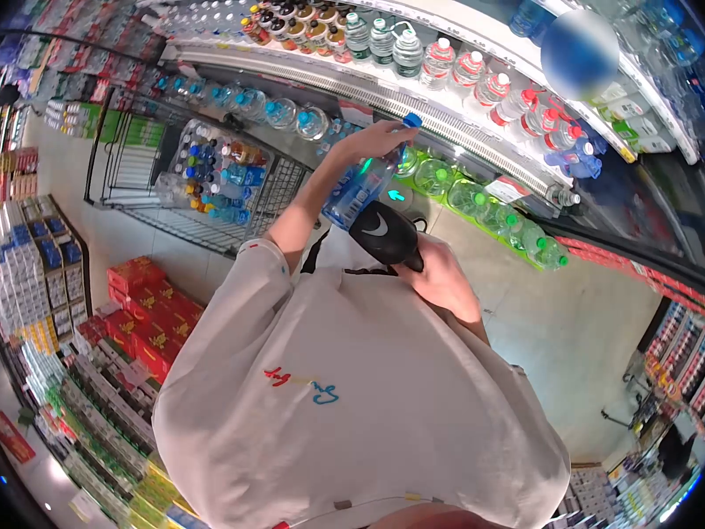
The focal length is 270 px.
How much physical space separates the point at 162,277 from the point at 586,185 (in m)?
2.571

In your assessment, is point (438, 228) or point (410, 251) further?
point (438, 228)

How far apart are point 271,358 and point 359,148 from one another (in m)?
0.296

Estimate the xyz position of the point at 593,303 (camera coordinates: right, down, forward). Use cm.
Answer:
(153.7, 27.8, 120.3)

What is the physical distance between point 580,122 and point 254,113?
147.8 centimetres

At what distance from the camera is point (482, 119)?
842 millimetres

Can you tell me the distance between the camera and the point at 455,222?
4.541 ft

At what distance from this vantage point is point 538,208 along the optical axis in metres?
1.023

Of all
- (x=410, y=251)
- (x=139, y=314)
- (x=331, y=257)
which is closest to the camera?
(x=410, y=251)

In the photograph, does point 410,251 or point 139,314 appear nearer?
point 410,251

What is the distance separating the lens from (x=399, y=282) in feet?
1.354

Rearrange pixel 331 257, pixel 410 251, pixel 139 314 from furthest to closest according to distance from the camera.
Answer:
pixel 139 314
pixel 331 257
pixel 410 251

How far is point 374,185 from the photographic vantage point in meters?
0.409

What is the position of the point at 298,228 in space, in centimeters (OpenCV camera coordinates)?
(-7.7, -5.1, 37.7)

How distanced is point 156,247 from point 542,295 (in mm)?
2722

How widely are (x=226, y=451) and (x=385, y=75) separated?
1142 mm

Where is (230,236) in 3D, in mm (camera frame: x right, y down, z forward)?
(-428, -94, 882)

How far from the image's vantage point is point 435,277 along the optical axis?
1.162ft

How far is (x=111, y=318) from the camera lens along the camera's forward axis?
1230 millimetres

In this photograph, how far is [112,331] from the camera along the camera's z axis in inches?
45.96

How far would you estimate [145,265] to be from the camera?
1.624 m

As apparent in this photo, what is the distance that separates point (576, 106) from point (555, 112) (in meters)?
0.089
